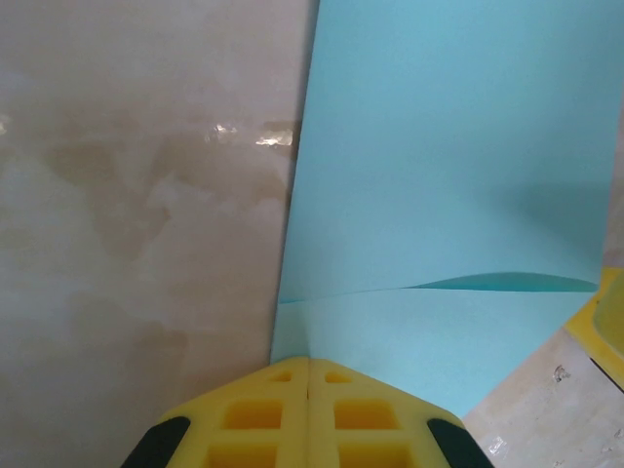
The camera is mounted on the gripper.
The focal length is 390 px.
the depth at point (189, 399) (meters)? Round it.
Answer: ~0.08 m.
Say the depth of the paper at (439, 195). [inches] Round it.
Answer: ~4 in.
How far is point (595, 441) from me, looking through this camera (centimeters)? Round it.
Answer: ~18 cm.
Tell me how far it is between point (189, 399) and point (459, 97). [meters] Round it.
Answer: ~0.09 m.
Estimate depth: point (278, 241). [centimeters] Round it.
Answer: ~8 cm.
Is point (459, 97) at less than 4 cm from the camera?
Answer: No.
